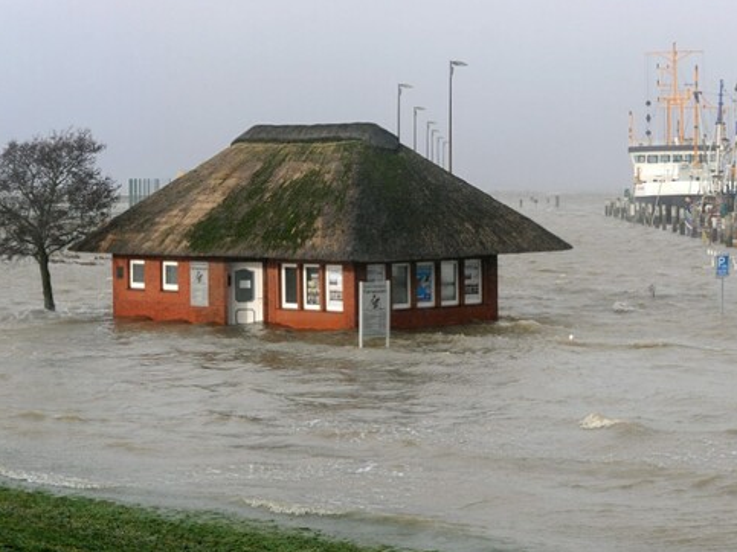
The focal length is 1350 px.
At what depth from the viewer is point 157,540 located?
47.1ft

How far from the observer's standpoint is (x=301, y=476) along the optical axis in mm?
19735

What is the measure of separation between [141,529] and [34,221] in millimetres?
31268

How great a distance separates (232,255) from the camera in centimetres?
3684

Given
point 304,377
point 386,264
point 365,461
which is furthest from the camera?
point 386,264

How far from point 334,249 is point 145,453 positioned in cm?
1421

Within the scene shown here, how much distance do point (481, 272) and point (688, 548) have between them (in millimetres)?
22820

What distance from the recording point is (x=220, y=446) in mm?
22261

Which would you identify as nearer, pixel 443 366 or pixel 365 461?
pixel 365 461

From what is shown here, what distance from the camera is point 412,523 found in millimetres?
16865

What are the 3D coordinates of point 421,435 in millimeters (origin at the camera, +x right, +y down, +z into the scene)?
(910, 2715, 22908)

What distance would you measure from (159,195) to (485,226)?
429 inches

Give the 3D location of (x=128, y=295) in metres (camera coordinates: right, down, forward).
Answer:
(-7.17, 0.57, 40.34)

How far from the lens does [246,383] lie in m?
29.1

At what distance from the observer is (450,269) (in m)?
37.5

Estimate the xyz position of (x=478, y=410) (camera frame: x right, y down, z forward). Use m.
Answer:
(2.09, 2.57, 25.56)

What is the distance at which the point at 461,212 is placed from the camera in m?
38.1

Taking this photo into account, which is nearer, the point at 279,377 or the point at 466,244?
the point at 279,377

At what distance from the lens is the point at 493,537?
16280 mm

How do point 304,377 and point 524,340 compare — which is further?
point 524,340

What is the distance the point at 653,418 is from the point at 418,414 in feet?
14.2

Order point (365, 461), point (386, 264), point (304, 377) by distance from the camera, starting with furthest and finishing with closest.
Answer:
point (386, 264)
point (304, 377)
point (365, 461)

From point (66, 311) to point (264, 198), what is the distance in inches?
475
